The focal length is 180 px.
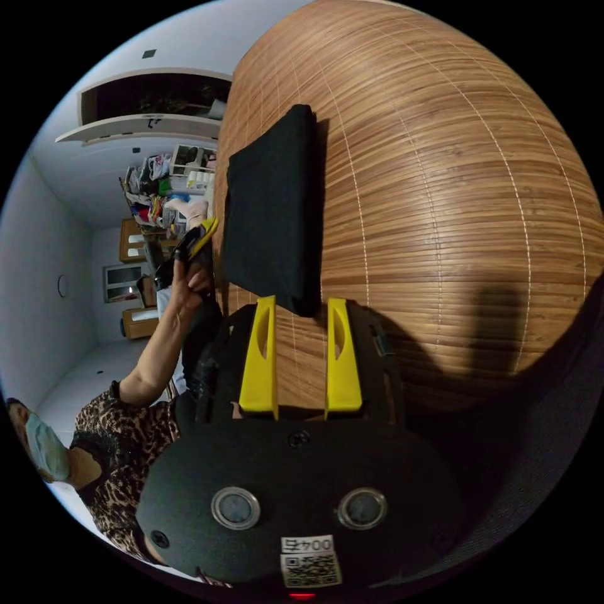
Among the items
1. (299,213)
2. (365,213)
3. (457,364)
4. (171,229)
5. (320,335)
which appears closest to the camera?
(457,364)

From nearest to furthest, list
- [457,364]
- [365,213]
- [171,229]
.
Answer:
[457,364]
[365,213]
[171,229]

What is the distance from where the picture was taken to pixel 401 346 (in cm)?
15.7

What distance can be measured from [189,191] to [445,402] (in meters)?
3.28

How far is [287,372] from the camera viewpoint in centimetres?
32.1

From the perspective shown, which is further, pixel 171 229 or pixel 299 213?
pixel 171 229

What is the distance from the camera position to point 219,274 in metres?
0.53

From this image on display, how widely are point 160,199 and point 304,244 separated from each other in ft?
10.60

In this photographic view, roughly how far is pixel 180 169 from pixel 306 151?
301.0 cm

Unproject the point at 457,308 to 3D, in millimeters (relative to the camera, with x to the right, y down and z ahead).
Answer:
(127, 2, 113)

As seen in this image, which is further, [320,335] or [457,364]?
[320,335]

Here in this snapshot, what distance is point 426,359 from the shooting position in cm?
13.8

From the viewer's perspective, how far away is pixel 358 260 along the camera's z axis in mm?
179

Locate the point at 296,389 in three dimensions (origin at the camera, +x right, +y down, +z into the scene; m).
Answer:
(-0.015, 0.157, 0.312)

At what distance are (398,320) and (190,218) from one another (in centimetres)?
105.5

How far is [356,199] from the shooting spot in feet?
0.54

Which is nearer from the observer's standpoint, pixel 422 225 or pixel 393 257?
pixel 422 225

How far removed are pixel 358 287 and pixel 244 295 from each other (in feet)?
1.00

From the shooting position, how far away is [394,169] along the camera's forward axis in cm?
12.5

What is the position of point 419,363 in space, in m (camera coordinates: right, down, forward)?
(0.112, 0.055, 0.144)

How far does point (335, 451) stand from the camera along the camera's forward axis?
4.3 centimetres

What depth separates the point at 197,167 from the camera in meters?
1.81

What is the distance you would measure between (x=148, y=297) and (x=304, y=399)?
217.21 inches
